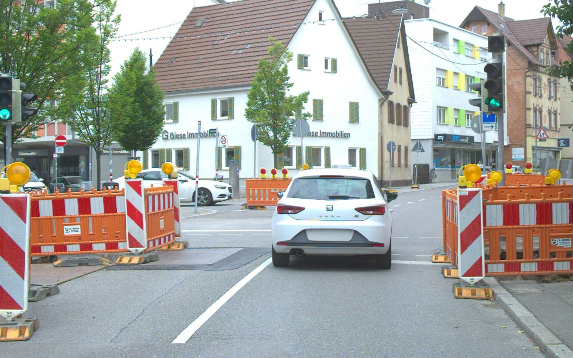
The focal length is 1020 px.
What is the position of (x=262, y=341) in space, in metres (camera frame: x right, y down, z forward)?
(-0.20, 1.45, 8.98)

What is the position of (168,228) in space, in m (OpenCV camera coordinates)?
(-1.87, 0.85, 16.47)

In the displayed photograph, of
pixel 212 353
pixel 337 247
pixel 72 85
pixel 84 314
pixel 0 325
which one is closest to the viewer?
pixel 212 353

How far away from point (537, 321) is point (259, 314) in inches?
109

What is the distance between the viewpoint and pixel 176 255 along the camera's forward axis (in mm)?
16738

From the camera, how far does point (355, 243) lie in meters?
13.7

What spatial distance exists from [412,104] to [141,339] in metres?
60.6

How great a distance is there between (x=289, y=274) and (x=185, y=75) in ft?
142

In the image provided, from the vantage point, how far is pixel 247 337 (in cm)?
905

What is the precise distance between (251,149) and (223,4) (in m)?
14.2

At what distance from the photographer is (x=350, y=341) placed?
29.2ft

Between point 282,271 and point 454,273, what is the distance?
2.45 meters

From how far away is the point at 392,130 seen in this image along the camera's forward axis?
63.1 metres

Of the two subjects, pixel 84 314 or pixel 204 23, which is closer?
pixel 84 314

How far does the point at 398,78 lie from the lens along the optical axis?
6338cm

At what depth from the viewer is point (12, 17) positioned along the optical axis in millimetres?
24076

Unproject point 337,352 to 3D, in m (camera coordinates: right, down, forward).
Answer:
(0.44, 1.44, 8.38)

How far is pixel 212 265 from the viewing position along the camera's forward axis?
49.1 ft

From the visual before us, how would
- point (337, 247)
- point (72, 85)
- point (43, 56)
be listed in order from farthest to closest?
point (72, 85), point (43, 56), point (337, 247)

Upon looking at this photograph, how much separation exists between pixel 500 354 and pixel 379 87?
49.2 meters

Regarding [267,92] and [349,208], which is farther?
[267,92]

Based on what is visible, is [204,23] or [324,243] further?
[204,23]

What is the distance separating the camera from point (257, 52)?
53.9 meters
